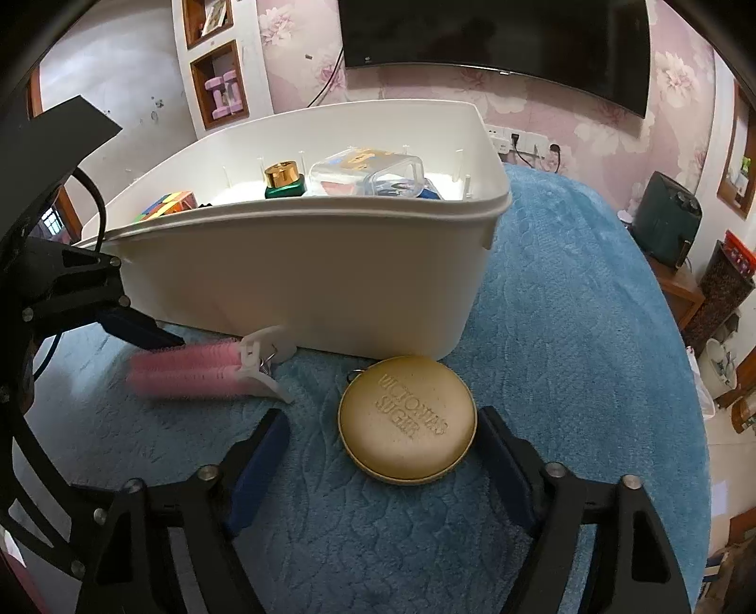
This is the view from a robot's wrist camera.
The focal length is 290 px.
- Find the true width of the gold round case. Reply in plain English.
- Just about 5.1cm.
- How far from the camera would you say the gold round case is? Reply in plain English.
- That's 10.1cm.
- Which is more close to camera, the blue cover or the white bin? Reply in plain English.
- Looks like the white bin.
